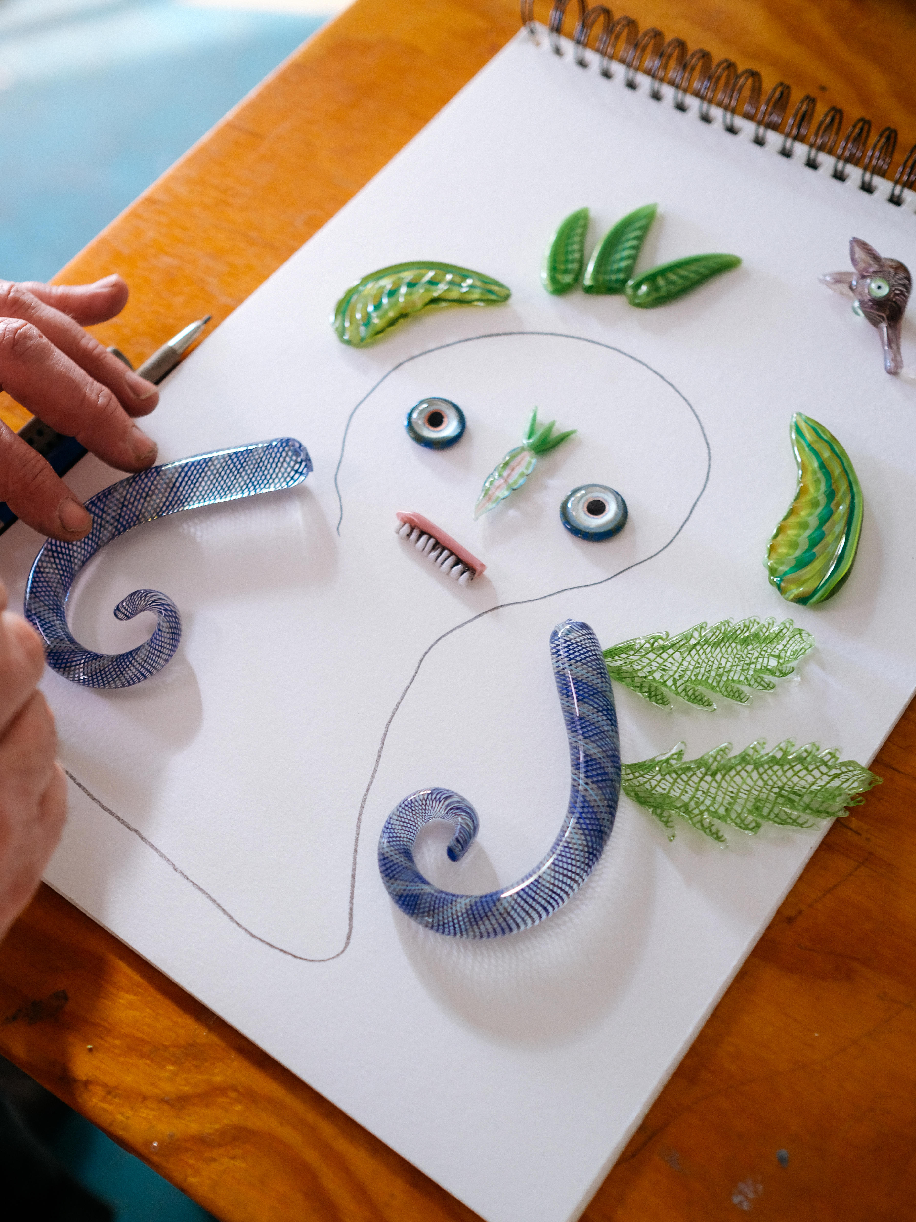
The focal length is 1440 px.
Query: From this vantage point, how far off is the small blue spiral glass piece at (574, 830)? (Unit: cm) Return JSON.
Result: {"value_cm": 48.9}
Query: What's the camera-distance offset of the spot at (483, 434) beyond the spot at (567, 883)? (Unit: cm) Return JSON.
Result: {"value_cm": 8.4}
Query: depth from camera for the pink glass mouth piece at (441, 539)
(Unit: cm) Return JSON.
Result: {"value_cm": 53.8}
Query: How far away from the viewer does the spot at (402, 649) sit? (Unit: cm) Return JSON.
Result: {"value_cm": 53.2}
Query: What's the distance to the spot at (496, 810) from the camera position? (Unit: cm) Return JSON.
Result: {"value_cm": 50.5}
Query: Give the 3D distance separating the small blue spiral glass piece at (574, 830) and the pink glass mouth piece at (441, 539). (Unit: cm) Return JSON.
Result: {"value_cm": 12.1}
Query: Please give distance of the spot at (496, 810) from the spot at (483, 434). (Unit: cm) Return JSON.
Result: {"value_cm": 15.4}
